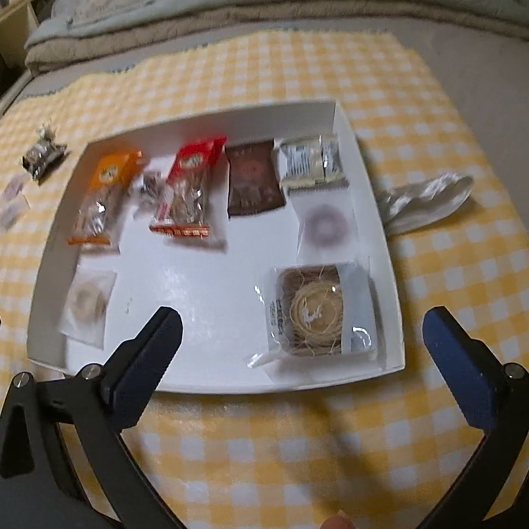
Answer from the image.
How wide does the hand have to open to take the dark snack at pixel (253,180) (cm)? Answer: 4.6 centimetres.
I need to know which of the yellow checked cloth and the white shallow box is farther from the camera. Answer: The white shallow box.
